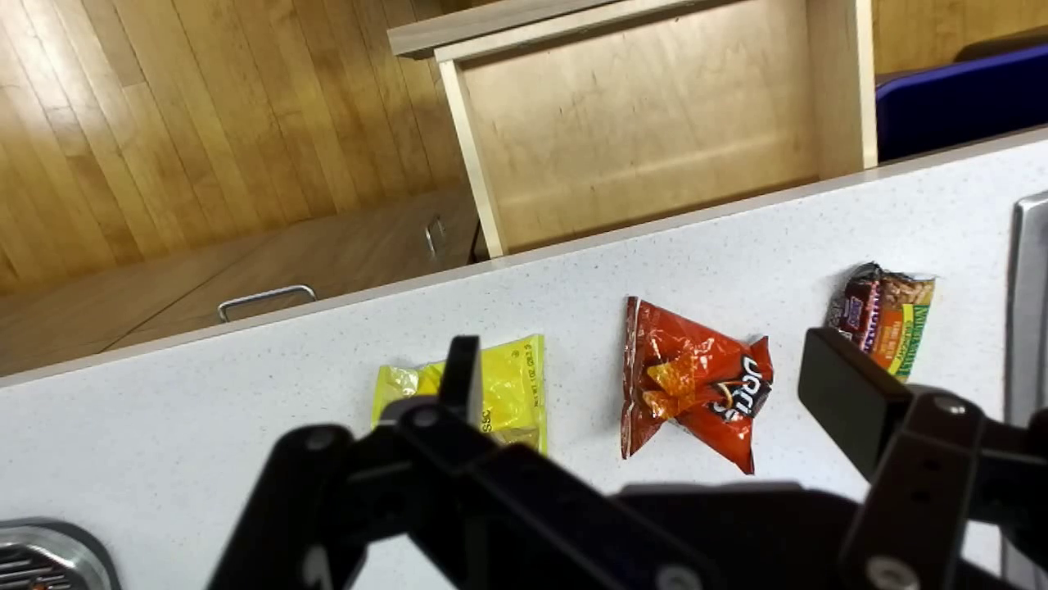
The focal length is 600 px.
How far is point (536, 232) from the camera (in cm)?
63.8
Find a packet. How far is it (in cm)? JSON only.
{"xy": [697, 375], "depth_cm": 47.1}
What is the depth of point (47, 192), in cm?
145.6
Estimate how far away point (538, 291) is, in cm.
51.0
